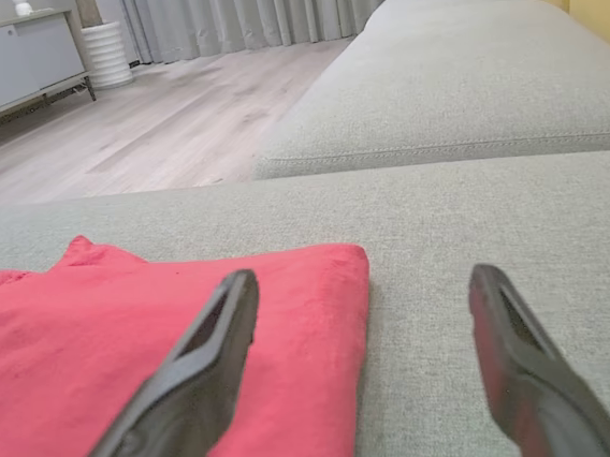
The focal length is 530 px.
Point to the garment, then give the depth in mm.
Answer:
(98, 360), 231 mm

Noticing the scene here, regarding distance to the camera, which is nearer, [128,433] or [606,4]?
[128,433]

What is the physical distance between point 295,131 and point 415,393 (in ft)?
1.75

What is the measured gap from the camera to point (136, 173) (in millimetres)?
1822

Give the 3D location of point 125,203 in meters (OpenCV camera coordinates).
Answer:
(-0.166, -0.023, 0.512)

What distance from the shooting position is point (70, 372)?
0.757ft

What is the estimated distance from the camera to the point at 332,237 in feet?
1.14

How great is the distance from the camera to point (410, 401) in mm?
217

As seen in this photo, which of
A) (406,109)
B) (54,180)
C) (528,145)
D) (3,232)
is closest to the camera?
(3,232)

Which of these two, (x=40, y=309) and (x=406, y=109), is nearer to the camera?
(x=40, y=309)

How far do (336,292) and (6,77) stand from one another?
2.73 m

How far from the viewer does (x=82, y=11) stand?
3.24 metres

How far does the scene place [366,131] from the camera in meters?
0.66

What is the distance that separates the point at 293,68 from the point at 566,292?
2.82 meters

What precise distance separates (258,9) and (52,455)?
12.518 feet

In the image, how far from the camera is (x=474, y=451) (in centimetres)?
19.3

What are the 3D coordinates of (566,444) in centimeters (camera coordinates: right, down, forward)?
(3.4, 2.9, 6.6)

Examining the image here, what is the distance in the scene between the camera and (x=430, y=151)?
615 mm
